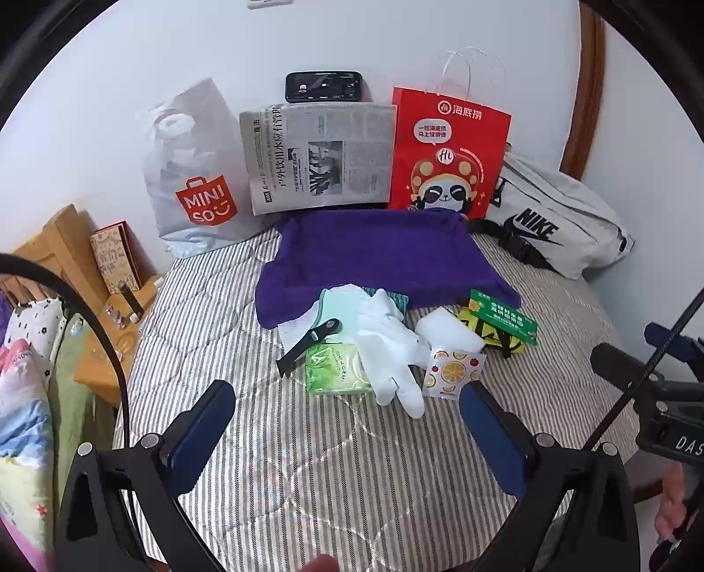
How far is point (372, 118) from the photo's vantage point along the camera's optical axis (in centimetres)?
38.2

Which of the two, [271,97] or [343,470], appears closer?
[343,470]

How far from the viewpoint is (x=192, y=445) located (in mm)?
68

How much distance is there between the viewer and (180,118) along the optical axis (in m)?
0.248

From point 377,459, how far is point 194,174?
0.443m

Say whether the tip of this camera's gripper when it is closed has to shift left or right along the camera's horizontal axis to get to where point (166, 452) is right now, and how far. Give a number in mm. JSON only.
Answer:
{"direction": "left", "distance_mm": 54}

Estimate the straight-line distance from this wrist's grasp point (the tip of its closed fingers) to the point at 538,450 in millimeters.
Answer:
93

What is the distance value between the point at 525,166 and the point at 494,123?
0.111 m

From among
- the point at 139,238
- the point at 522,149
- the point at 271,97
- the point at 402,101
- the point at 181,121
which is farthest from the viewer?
the point at 139,238

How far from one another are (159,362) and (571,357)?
0.628 meters

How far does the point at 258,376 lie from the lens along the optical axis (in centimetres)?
30.9

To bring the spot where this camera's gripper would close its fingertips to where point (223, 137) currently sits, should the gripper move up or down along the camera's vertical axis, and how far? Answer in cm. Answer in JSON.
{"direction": "up", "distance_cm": 27.9}

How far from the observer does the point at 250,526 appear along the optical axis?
0.190m

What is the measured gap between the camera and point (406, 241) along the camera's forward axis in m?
0.485

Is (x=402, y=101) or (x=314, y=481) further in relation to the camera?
(x=402, y=101)

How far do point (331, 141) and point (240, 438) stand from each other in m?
0.465

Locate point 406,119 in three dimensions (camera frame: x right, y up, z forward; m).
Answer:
(0.103, 0.324, 0.383)

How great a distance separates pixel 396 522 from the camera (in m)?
0.200

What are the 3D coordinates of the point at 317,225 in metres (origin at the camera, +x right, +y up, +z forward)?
(-0.057, 0.149, 0.482)

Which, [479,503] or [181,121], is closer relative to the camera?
[479,503]

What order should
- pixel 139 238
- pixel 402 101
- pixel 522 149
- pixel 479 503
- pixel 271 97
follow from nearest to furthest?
pixel 479 503 → pixel 402 101 → pixel 271 97 → pixel 522 149 → pixel 139 238

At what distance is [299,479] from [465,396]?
0.212 m

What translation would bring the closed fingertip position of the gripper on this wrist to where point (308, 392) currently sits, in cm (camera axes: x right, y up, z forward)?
(-4.2, -5.8, 14.7)

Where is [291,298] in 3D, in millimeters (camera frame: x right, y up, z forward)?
(-74, 9, 346)

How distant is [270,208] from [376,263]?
7.88 inches

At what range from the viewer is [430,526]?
0.193 m

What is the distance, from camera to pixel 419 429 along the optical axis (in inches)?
10.54
